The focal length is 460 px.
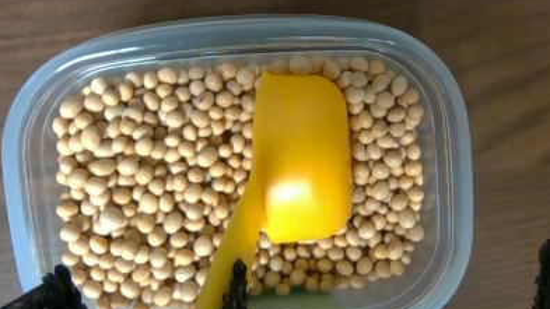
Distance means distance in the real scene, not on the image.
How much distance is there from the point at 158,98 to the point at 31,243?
65 millimetres

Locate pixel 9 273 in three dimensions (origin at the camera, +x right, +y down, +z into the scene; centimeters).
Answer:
(-13.2, 5.9, 23.2)

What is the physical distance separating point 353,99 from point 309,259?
65mm

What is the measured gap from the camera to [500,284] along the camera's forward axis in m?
0.235

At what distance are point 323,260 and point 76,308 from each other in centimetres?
10.2

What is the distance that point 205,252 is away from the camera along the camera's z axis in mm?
173

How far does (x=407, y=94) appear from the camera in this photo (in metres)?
0.162

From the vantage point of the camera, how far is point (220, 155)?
0.551ft

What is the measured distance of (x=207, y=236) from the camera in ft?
0.565

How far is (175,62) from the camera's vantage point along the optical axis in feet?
0.526

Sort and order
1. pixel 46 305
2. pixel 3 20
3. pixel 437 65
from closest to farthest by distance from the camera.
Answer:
pixel 46 305, pixel 437 65, pixel 3 20

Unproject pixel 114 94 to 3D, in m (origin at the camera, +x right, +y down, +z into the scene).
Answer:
(-0.056, -0.021, 0.161)

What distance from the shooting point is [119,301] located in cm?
17.2

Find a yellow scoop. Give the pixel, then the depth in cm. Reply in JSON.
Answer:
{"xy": [301, 167], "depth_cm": 15.0}

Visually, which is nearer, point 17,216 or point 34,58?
point 17,216

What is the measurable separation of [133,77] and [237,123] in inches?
1.57

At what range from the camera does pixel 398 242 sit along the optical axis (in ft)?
0.574

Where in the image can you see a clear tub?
[452, 172]

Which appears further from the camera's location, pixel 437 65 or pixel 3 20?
pixel 3 20
